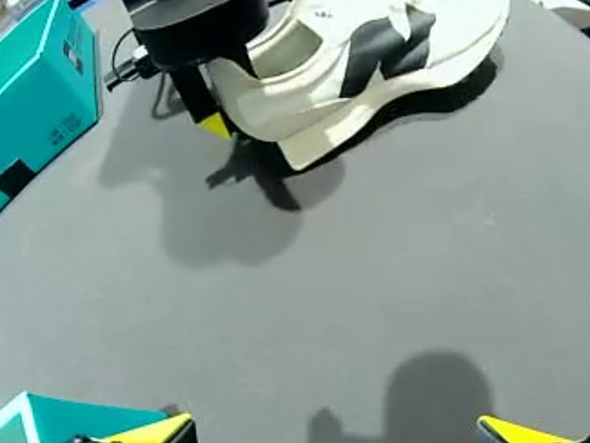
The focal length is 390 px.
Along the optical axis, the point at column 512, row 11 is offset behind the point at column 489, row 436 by 12.6 in.
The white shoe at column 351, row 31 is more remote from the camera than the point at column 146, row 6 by 2.3 in.
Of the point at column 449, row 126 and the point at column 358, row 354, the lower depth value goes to the point at column 358, row 354.
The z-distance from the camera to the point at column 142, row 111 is 17.8 in.
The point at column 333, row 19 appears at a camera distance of 10.7 in.
